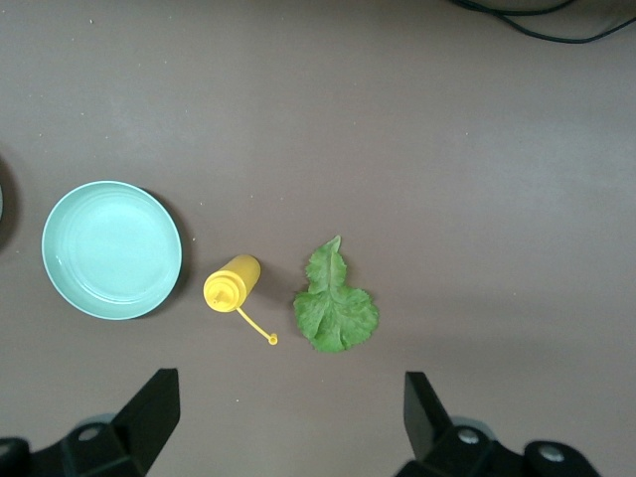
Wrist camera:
hand lateral shift for the yellow squeeze bottle at (231, 283):
8.4 centimetres left
distance, fingertips to the leaf at (336, 313):
40.0 centimetres
gripper advance to level with the yellow squeeze bottle at (231, 283):
25.4 centimetres
